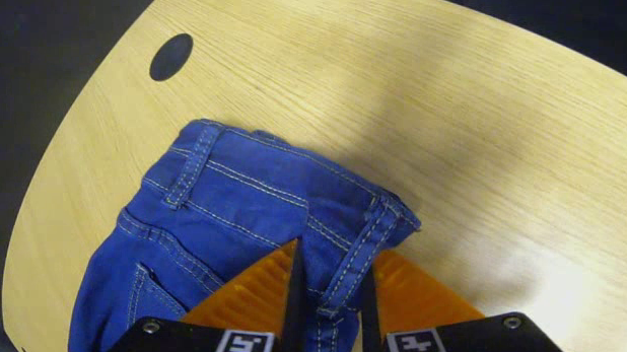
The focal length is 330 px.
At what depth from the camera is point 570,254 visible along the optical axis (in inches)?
4.60

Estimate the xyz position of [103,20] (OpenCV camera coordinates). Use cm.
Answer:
(-26.5, -19.8, 29.5)

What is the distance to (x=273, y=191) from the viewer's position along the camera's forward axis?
17.0cm

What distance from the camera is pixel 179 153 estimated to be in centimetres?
19.6

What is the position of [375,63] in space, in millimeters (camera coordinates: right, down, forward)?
(38, -77, 184)

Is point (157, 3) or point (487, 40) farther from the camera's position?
point (157, 3)

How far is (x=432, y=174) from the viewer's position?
0.512 ft

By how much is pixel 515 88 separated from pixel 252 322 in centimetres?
17.3

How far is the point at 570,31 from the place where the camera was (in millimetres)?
479

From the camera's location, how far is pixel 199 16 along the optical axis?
0.904 feet

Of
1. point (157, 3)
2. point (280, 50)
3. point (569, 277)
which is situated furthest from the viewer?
point (157, 3)

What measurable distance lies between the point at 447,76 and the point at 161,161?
18.7cm

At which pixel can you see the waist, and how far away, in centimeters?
[241,185], 17.7 centimeters

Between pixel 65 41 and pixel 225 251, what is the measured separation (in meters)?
0.341

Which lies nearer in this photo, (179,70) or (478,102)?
(478,102)

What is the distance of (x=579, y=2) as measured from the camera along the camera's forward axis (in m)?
0.391

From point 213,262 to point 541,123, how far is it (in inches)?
7.59

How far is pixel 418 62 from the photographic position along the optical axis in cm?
17.3
